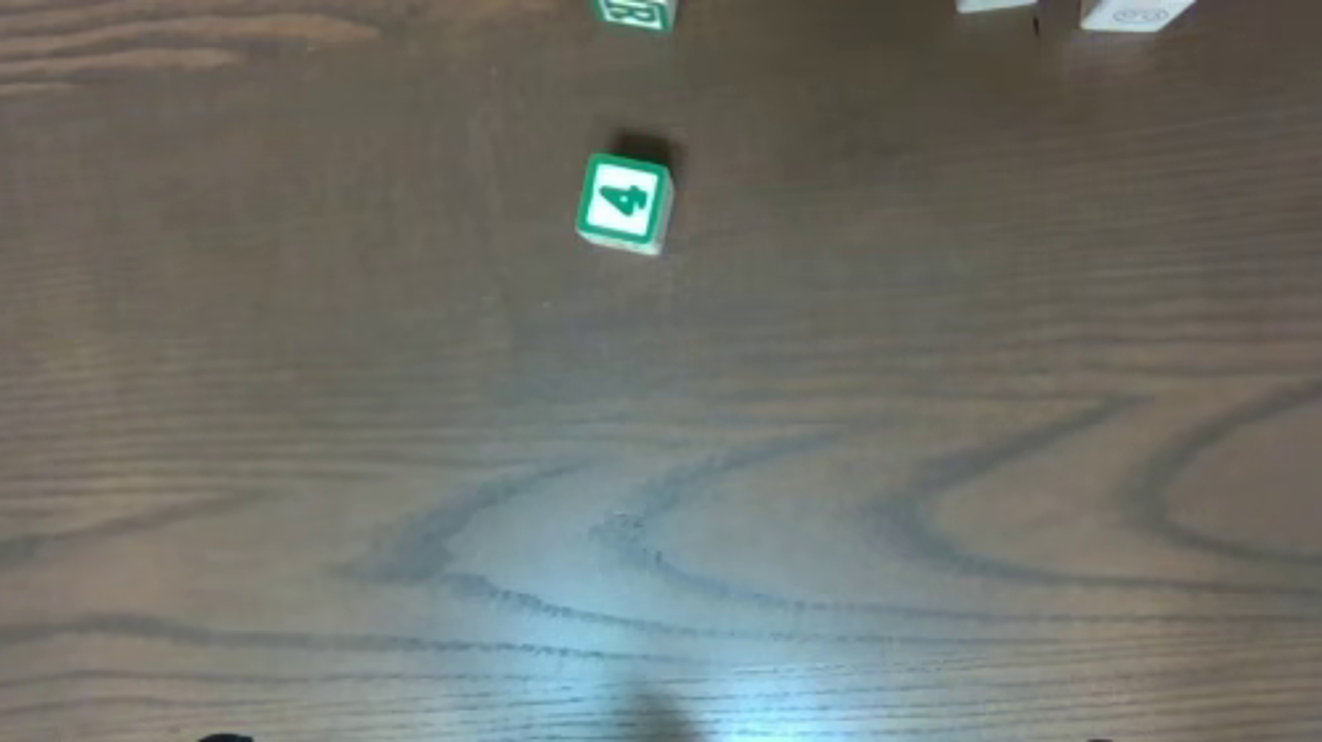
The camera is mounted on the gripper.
Hey, how wide's the green-marked cube at column 631, row 189, in inches?
=> About 1.2 inches.
Tell me the distance from the viewpoint to the green-marked cube at column 631, row 189. Use inches.
=> The camera is 12.4 inches from the green-marked cube at column 631, row 189.
